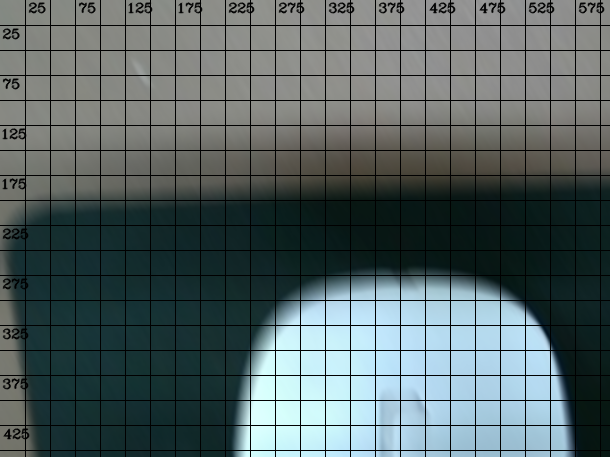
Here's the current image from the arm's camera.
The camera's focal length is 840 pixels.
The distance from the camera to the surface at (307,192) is seventeen centimetres.
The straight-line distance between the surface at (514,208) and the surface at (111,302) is eight centimetres.
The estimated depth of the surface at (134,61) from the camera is seventeen centimetres.
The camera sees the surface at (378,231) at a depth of seventeen centimetres.
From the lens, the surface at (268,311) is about eighteen centimetres away.
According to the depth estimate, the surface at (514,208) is sixteen centimetres from the camera.
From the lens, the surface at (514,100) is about sixteen centimetres away.
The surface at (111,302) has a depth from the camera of eighteen centimetres.
